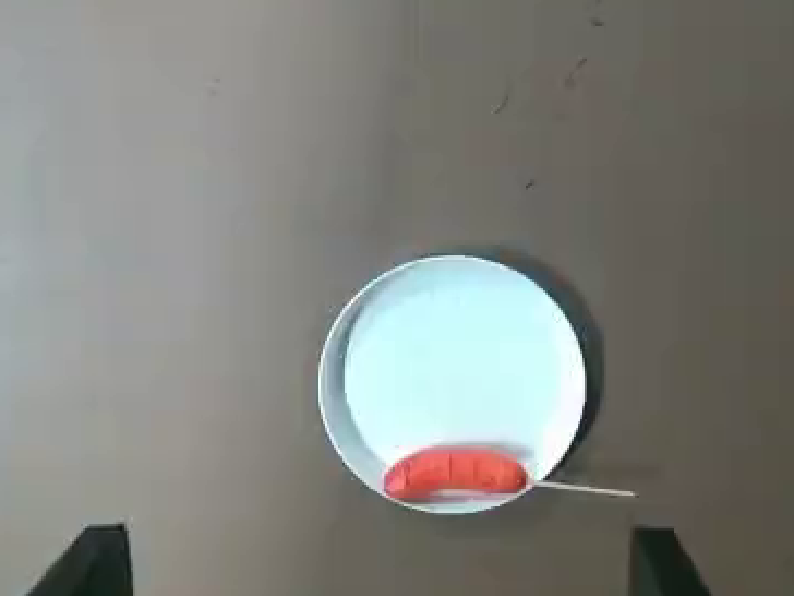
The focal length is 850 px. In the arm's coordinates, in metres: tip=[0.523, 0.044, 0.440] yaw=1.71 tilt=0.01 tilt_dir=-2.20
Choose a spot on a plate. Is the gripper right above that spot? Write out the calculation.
Plate: at (452, 350)
Where the gripper would land: (426, 249)
Offset right in the image ≈ 0.017 m
Offset up in the image ≈ -0.071 m
Image right, in the arm's axes = (cos(yaw), sin(yaw)) = (cos(1.71), sin(1.71)) = (-0.139, 0.990)
Image up, in the arm's axes = (-sin(yaw), cos(yaw)) = (-0.990, -0.139)
Move = offset right × image right + offset up × image up = 0.017 × (-0.139, 0.990) + (-0.071) × (-0.990, -0.139) = (0.068, 0.027) m
Goal = tip + move = (0.523, 0.044) + (0.068, 0.027) = (0.591, 0.071) m
Length of the move = √(0.068² + 0.027²) = 0.073 m
Lined up (within 0.02 m)? 0.073 ≥ 0.02, so no
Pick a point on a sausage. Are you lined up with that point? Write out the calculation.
Sausage: at (432, 470)
Where the gripper would land: (426, 249)
Offset right in the image ≈ 0.003 m
Offset up in the image ≈ -0.151 m
Image right, in the arm's axes = (cos(yaw), sin(yaw)) = (cos(1.71), sin(1.71)) = (-0.139, 0.990)
Image up, in the arm's axes = (-sin(yaw), cos(yaw)) = (-0.990, -0.139)
Move = offset right × image right + offset up × image up = 0.003 × (-0.139, 0.990) + (-0.151) × (-0.990, -0.139) = (0.149, 0.024) m
Goal = tip + move = (0.523, 0.044) + (0.149, 0.024) = (0.672, 0.068) m
Length of the move = √(0.149² + 0.024²) = 0.151 m
Lined up (within 0.02 m)? 0.151 ≥ 0.02, so no
